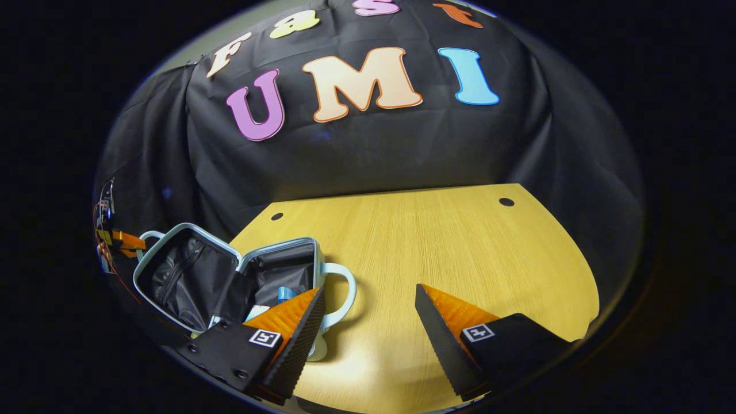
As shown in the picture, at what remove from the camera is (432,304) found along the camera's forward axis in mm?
112

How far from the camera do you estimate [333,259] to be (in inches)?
17.92

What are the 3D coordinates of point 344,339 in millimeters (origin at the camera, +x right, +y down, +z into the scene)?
(-41, 260, 259)

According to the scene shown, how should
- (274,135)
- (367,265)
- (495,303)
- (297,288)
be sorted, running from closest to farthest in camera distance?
1. (495,303)
2. (297,288)
3. (367,265)
4. (274,135)

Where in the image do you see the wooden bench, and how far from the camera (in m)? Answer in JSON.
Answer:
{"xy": [437, 242], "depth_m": 0.442}

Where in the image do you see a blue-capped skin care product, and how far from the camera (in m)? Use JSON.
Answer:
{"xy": [286, 294], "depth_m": 0.331}

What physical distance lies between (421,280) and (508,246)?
25.1 cm

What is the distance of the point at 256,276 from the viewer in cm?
39.4

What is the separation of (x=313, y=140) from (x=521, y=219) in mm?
769

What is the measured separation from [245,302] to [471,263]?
0.533 m

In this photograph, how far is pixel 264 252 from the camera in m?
0.411

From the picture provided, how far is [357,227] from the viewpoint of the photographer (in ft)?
1.818

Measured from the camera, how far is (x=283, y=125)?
55.9 centimetres

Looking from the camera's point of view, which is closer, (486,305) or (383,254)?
(486,305)

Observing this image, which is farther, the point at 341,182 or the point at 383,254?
the point at 341,182

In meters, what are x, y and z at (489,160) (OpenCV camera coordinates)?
(0.474, -0.234, 0.568)

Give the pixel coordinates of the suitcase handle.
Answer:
[344, 290]

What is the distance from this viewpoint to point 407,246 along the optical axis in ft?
1.476

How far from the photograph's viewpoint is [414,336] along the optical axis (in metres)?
0.246

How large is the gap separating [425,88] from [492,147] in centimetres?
34.6
